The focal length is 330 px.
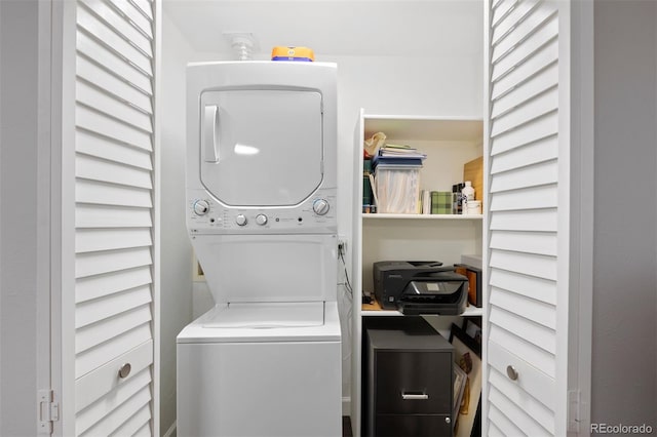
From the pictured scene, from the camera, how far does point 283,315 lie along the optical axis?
1.51m

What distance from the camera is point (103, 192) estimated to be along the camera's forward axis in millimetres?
824

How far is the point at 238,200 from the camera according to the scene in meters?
1.48

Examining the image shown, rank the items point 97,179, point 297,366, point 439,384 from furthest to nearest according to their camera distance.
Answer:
1. point 439,384
2. point 297,366
3. point 97,179

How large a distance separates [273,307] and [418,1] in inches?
65.9

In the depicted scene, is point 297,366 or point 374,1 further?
point 374,1

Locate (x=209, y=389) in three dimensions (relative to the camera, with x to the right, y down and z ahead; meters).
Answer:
(-0.45, 0.65, 1.27)

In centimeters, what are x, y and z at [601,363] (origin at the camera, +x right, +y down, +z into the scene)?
(56, 30, 69)

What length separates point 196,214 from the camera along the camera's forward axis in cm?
147

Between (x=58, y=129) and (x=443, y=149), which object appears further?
(x=443, y=149)

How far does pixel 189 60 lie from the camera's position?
6.99 feet

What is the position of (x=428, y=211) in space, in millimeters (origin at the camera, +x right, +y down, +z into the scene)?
(589, -39, 1962)

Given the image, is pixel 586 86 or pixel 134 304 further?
pixel 134 304

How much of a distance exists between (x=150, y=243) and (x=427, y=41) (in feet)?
6.32

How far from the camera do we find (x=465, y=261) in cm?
215

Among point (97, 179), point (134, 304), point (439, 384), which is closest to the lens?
point (97, 179)

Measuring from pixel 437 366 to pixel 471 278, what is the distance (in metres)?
0.58

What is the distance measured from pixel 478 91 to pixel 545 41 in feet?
5.38

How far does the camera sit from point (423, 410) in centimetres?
159

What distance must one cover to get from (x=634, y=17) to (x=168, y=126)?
1.93 metres

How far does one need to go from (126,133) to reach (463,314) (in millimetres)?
1699

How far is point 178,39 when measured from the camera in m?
1.94

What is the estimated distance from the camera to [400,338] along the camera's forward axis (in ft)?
5.76
